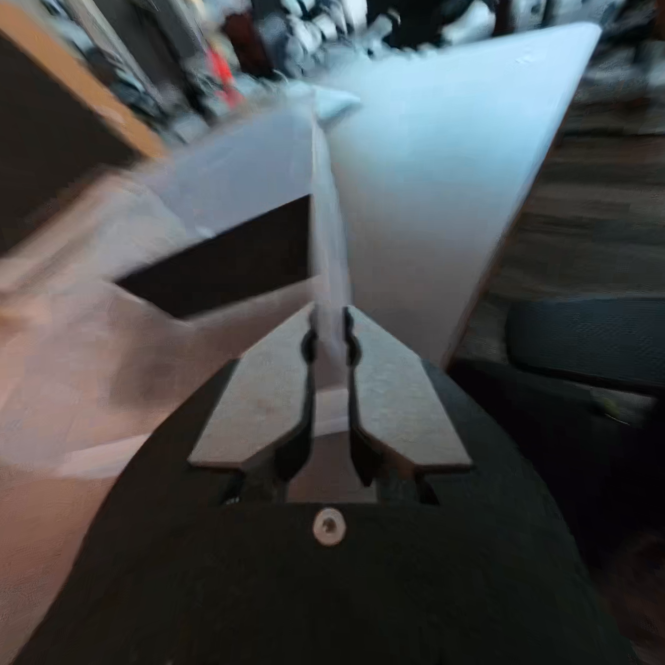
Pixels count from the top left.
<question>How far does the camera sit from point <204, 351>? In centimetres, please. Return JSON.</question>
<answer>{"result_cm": 26.5}</answer>
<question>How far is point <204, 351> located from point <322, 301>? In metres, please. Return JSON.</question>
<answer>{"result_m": 0.180}</answer>
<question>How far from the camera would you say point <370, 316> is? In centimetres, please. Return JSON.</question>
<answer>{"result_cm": 23.6}</answer>
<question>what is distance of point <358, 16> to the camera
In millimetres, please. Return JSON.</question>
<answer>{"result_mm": 3562}</answer>
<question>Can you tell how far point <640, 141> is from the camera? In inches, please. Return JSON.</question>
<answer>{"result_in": 47.3}</answer>
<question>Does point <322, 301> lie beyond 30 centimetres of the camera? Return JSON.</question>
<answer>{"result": false}</answer>
